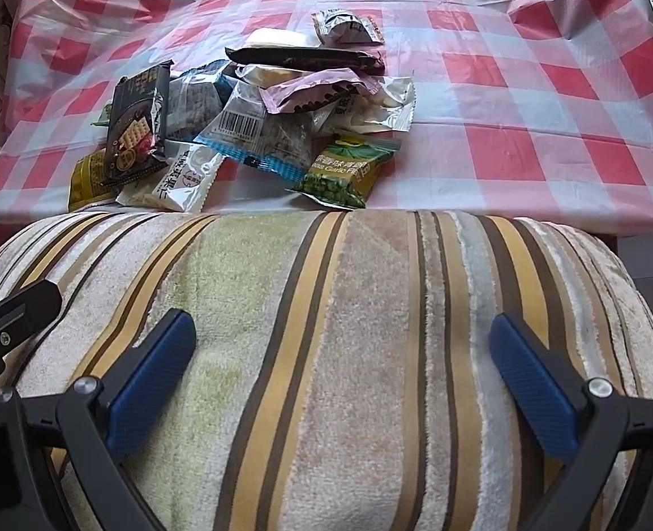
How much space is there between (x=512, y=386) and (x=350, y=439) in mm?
49

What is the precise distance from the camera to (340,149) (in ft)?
0.741

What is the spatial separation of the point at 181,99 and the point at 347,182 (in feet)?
0.531

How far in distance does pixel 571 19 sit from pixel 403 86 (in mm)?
275

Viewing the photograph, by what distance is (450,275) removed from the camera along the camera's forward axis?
0.403ft

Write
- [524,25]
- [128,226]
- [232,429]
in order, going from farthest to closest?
[524,25] → [128,226] → [232,429]

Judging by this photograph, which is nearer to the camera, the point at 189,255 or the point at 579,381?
the point at 579,381

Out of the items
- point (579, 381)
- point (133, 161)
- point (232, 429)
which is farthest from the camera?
point (133, 161)

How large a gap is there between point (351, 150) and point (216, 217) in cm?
10.5

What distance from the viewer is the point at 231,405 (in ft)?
0.306

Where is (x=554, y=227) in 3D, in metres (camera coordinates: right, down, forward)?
(0.129, -0.017, 0.166)

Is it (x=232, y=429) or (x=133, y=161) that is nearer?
(x=232, y=429)

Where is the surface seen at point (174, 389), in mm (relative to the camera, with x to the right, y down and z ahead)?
(-46, 39, 94)

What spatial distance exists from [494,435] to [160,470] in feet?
0.302

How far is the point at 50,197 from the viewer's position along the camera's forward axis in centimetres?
25.9

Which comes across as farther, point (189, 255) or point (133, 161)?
point (133, 161)

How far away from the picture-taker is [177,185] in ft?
0.728

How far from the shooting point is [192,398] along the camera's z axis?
9.4cm

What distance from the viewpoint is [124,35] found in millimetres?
391

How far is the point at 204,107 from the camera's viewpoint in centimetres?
23.9

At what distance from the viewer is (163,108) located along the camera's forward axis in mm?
245

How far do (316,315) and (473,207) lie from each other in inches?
5.56

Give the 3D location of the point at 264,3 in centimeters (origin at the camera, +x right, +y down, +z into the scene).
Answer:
(-9.2, -35.5, 37.4)
